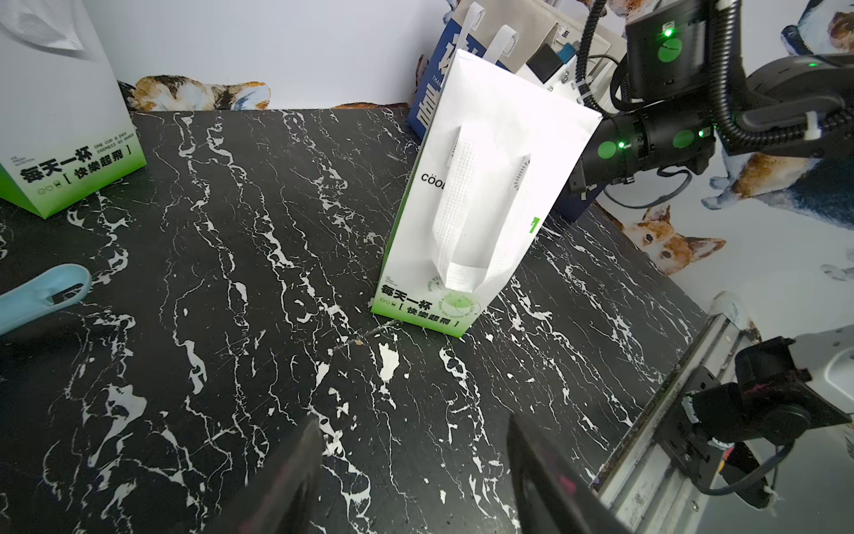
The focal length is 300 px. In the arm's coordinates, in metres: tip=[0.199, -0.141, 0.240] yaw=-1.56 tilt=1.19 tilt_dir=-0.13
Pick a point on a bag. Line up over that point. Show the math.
Bag: at (508, 136)
Going straight down, the gripper lands at: (336, 493)
Error right in the image: about 0.064 m
Error up in the image: about 0.180 m
Image right, in the arm's axes = (cos(yaw), sin(yaw)) = (cos(-1.56), sin(-1.56)) = (0.011, -1.000)
Image up, in the arm's axes = (-sin(yaw), cos(yaw)) = (1.000, 0.011)
Move = error right * image right + error up * image up = 0.064 * (0.011, -1.000) + 0.180 * (1.000, 0.011) = (0.181, -0.062) m
Goal = tip + move = (0.199, -0.141) + (0.181, -0.062) = (0.380, -0.203) m
Length of the move = sqrt(0.181^2 + (-0.062)^2) = 0.191 m
Lined up before the move (within 0.02 m)? 0.191 >= 0.02, so no
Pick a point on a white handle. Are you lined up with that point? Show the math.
White handle: at (464, 279)
Going straight down, the gripper lands at: (336, 493)
Error right in the image: about 0.077 m
Error up in the image: about 0.141 m
Image right, in the arm's axes = (cos(yaw), sin(yaw)) = (cos(-1.56), sin(-1.56)) = (0.011, -1.000)
Image up, in the arm's axes = (-sin(yaw), cos(yaw)) = (1.000, 0.011)
Move = error right * image right + error up * image up = 0.077 * (0.011, -1.000) + 0.141 * (1.000, 0.011) = (0.142, -0.075) m
Goal = tip + move = (0.199, -0.141) + (0.142, -0.075) = (0.341, -0.216) m
Length of the move = sqrt(0.142^2 + (-0.075)^2) = 0.161 m
Lined up (within 0.02 m)? 0.161 >= 0.02, so no
